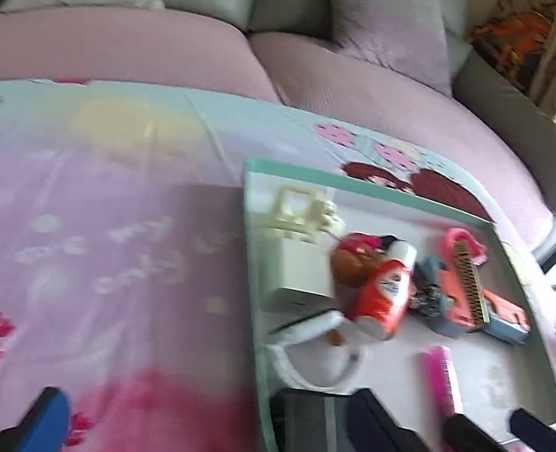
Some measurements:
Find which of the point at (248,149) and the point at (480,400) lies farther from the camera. point at (248,149)
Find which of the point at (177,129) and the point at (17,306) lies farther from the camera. point at (177,129)
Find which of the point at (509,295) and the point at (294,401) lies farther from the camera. point at (509,295)
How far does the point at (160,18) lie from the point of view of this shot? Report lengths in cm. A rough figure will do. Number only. 67
